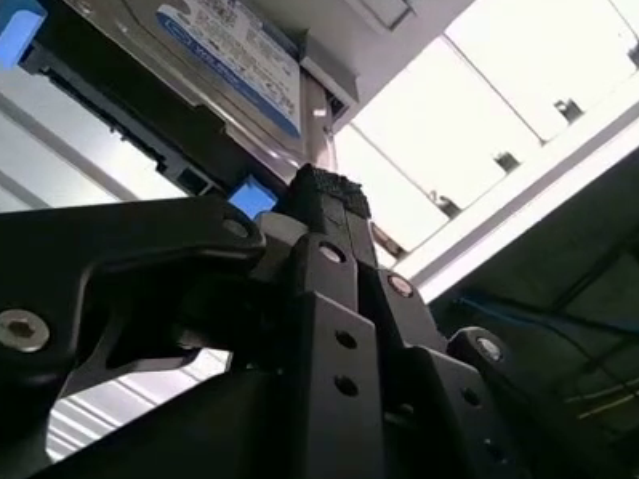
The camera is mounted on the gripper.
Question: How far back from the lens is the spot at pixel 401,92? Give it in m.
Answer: 0.328

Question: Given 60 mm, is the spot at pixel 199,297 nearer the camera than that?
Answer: Nope

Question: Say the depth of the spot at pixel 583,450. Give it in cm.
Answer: 10.1

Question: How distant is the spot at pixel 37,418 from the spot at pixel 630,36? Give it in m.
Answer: 0.329

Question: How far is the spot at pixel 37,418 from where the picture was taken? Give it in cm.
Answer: 7.1

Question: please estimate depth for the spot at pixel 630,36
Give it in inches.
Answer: 12.5

